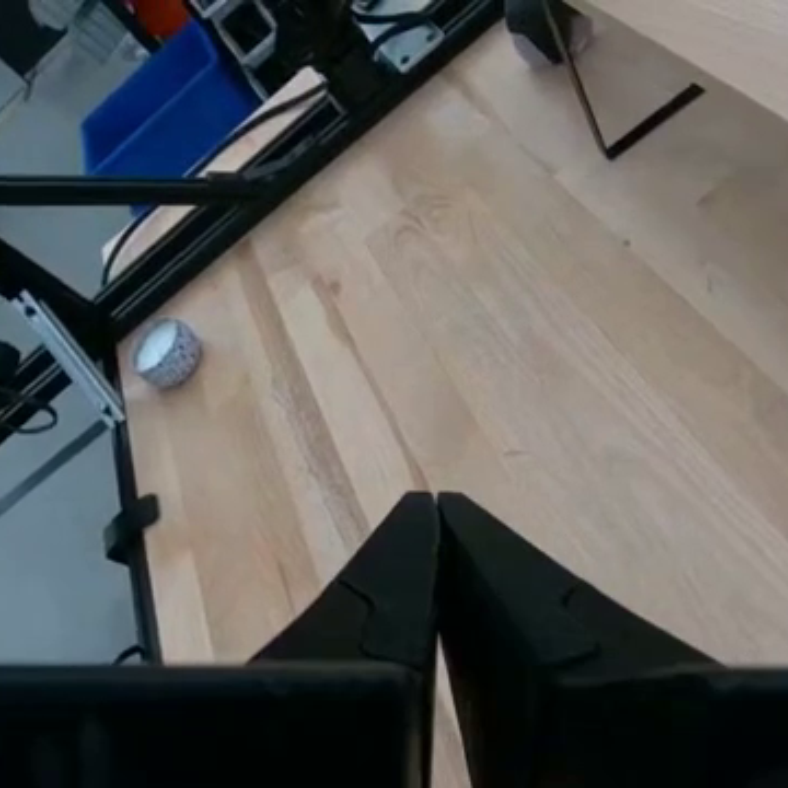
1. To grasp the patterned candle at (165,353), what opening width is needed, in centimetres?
6.1 centimetres.
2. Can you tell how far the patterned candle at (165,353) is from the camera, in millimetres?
628 millimetres.
